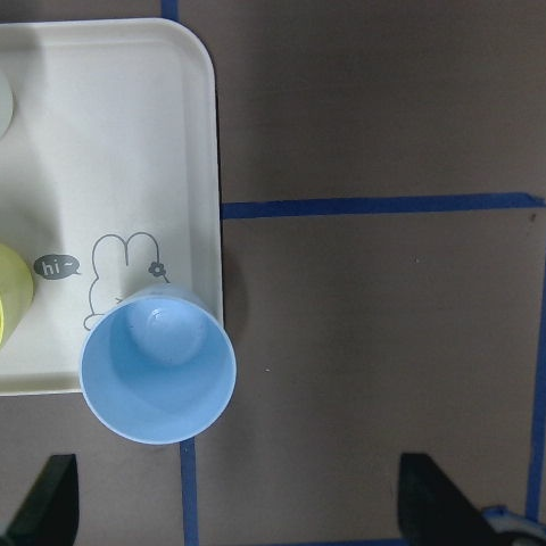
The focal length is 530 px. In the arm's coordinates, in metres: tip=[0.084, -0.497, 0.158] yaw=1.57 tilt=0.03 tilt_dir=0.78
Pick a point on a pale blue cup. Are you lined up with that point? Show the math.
Pale blue cup: at (157, 358)
Going straight down, the gripper lands at: (223, 361)
Offset right in the picture ≈ -0.039 m
Offset up in the picture ≈ -0.020 m
Picture right, in the arm's axes = (cos(yaw), sin(yaw)) = (cos(1.57), sin(1.57)) = (0.001, 1.000)
Picture up, in the arm's axes = (-sin(yaw), cos(yaw)) = (-1.000, 0.001)
Move = offset right × picture right + offset up × picture up = -0.039 × (0.001, 1.000) + (-0.020) × (-1.000, 0.001) = (0.020, -0.039) m
New position = tip + move = (0.084, -0.497) + (0.020, -0.039) = (0.104, -0.536) m
Distance to move = √(0.020² + (-0.039)²) = 0.044 m
Lined up (within 0.02 m)? 0.044 ≥ 0.02, so no
